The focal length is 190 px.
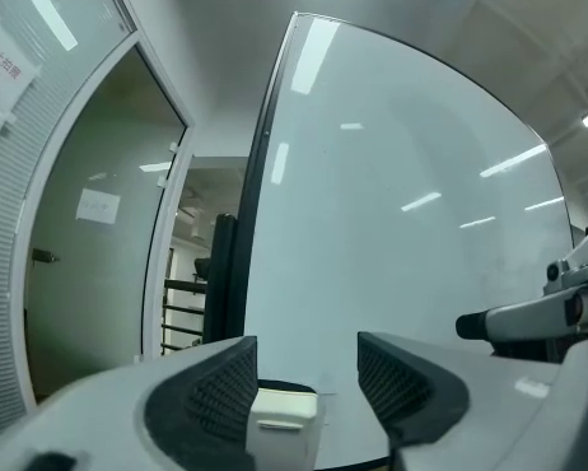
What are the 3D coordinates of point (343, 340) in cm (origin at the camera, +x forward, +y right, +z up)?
(18.7, 5.3, -11.4)

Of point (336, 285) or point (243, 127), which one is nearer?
point (336, 285)

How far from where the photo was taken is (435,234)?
226mm

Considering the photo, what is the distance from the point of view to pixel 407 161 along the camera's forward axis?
0.805 ft

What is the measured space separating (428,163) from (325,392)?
34.3cm

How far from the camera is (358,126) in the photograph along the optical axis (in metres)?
0.25

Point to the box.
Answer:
(284, 438)

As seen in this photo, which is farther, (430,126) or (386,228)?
(430,126)

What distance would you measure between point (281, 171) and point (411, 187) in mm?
177

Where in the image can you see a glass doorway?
(97,278)

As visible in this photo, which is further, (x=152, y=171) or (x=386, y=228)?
(x=152, y=171)

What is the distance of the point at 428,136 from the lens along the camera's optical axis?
0.26 metres

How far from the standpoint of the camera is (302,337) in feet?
0.60

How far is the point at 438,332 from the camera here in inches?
7.79

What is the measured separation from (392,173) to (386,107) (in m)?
0.13

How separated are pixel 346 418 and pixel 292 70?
499mm

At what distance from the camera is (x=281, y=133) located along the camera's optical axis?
232 mm

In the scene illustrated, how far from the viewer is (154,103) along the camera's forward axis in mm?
1080

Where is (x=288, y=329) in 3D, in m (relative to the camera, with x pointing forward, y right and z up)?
(0.184, -0.006, -0.096)
